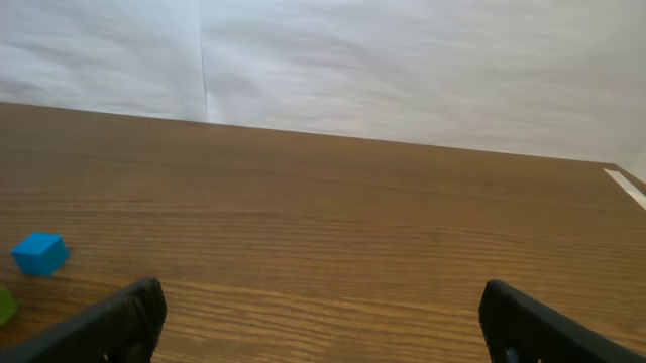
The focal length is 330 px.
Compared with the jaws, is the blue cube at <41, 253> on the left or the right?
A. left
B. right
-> A
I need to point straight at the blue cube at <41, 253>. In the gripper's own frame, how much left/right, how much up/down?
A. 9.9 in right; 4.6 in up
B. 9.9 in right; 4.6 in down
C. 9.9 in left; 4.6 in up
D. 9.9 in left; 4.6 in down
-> D
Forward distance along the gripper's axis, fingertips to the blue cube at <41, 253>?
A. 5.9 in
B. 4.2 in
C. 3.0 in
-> A
